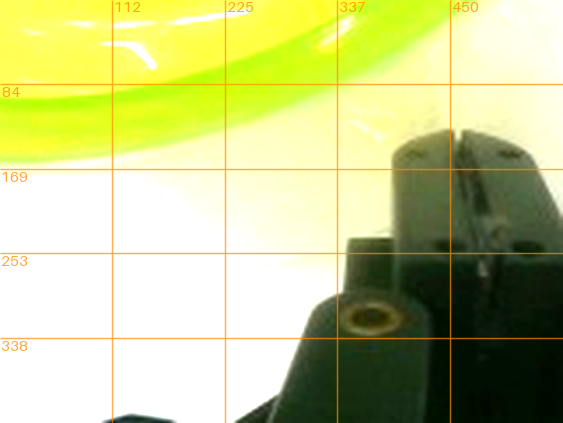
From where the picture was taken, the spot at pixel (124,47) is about 159 millimeters away.
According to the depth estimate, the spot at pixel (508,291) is 76 millimeters from the camera.
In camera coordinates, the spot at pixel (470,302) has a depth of 77 millimeters.
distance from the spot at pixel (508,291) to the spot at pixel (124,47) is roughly 109 millimeters
